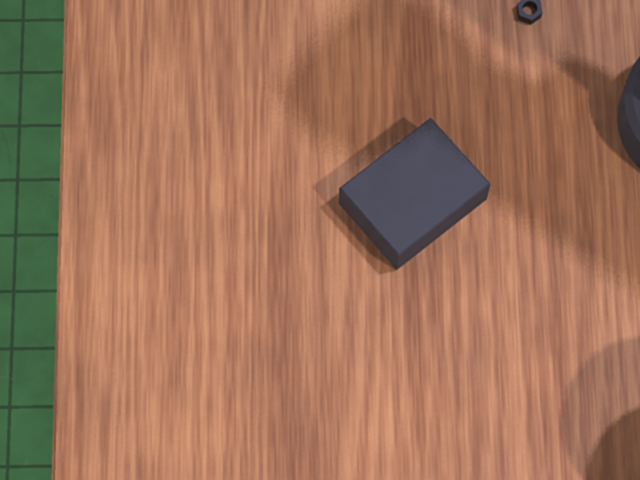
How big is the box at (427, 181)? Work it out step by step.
True size ≈ 6.6 cm
Edge pixels: (364, 231), (462, 154)
Size in the image = √((462 - 364)² + (231 - 154)²) = 125 px
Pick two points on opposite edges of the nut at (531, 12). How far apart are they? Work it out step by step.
True size ≈ 1.4 cm
Edge pixels: (517, 12), (542, 12)
Size in the image = 542 - 517 = 25 px
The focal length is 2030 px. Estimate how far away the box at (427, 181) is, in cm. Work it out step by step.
Depth = focal length × true size / size in the image = 2030 × 6.6 / 125 = 107.2 cm
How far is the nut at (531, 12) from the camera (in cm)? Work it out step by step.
Depth = focal length × true size / size in the image = 2030 × 1.4 / 25 = 113.7 cm
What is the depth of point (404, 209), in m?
1.060
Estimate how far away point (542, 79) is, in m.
1.112
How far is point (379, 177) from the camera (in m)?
1.066
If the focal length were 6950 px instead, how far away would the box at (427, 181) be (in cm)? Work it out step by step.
Depth = focal length × true size / size in the image = 6950 × 6.6 / 125 = 367.0 cm
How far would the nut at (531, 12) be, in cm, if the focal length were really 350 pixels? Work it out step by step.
Depth = focal length × true size / size in the image = 350 × 1.4 / 25 = 19.6 cm
